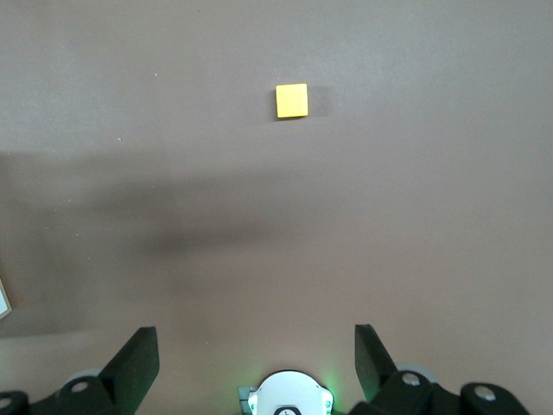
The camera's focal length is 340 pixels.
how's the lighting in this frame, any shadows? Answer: It's fairly dim and soft, with a blurry dark shadow across the left and middle of the surface.
Is it the point at (314, 220) or the block @ (293, 101) that's farther from the camera? Tell me briefly. Answer: The point at (314, 220) is more distant.
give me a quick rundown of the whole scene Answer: A small yellow block sits on a mostly empty grey-brown surface. Two black gripper fingers come in from the bottom corners, with a rounded white part between them that has a green glow around it. A bit of something white pokes in at the left edge.
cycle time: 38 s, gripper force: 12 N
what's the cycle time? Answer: 38 s
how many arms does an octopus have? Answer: Eight
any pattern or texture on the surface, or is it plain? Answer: It's a plain, smooth grey-brown surface with a few tiny pale specks.
